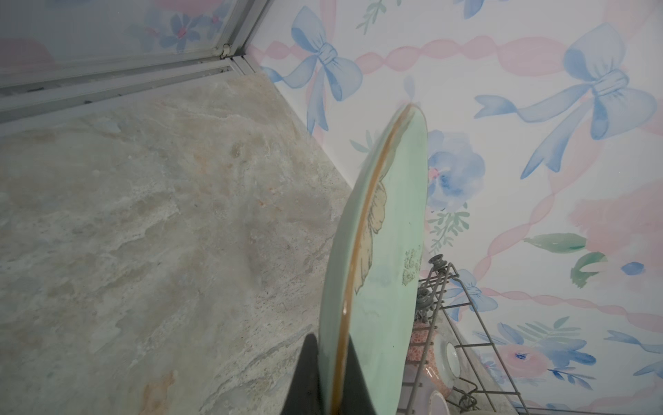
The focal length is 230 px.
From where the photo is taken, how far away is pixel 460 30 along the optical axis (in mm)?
321

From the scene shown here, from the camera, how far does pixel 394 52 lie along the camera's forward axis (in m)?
0.36

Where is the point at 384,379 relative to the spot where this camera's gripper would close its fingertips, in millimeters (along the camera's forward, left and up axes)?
(72, -43, -60)

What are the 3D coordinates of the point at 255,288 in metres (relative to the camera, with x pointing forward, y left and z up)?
(0.250, 0.076, -0.076)

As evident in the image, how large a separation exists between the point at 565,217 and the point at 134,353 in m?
0.61

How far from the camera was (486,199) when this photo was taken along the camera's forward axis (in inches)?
16.90

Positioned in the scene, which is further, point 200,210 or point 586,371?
point 586,371

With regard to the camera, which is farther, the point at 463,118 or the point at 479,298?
the point at 479,298

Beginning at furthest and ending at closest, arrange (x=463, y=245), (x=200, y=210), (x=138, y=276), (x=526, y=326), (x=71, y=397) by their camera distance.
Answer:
(x=526, y=326)
(x=463, y=245)
(x=200, y=210)
(x=138, y=276)
(x=71, y=397)

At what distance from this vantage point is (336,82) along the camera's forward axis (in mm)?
406

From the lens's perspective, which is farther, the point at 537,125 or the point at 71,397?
the point at 537,125

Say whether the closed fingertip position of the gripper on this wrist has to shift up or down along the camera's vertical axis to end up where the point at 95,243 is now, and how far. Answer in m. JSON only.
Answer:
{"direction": "up", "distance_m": 0.030}

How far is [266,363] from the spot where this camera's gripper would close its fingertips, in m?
0.17

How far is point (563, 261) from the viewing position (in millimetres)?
445

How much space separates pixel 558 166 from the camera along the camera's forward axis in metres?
0.37

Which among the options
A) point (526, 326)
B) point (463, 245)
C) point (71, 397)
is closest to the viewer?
point (71, 397)

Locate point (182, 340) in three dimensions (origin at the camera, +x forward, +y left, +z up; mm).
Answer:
(189, 117, -97)

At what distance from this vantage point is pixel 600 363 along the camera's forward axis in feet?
1.77

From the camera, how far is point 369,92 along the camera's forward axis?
39.8cm

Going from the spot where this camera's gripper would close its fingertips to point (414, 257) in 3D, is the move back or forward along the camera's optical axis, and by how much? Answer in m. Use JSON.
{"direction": "forward", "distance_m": 0.133}

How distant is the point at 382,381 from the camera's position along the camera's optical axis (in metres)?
0.16

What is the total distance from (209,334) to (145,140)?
0.600ft

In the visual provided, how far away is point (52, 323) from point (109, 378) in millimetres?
48

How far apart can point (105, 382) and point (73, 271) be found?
74 mm

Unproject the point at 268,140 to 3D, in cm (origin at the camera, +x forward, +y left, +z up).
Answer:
(35.0, 8.8, 10.3)

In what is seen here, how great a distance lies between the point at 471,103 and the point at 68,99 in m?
0.48

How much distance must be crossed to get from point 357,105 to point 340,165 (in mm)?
114
